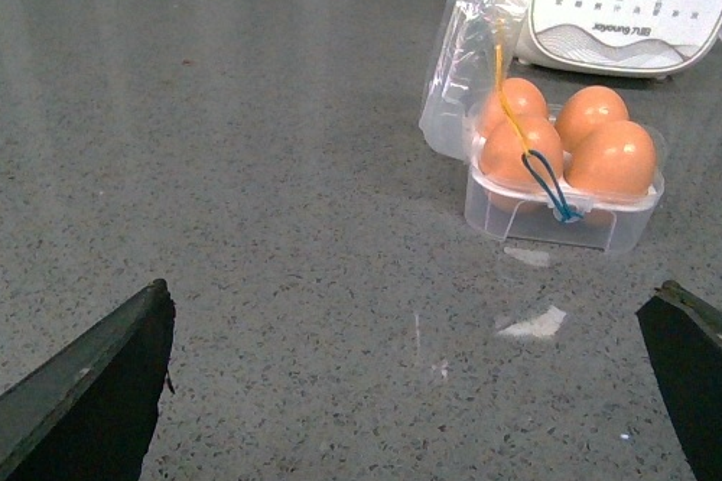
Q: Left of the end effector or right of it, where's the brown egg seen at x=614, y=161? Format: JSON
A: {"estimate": "right"}
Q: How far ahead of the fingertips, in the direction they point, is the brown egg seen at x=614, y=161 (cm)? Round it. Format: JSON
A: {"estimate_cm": 18}
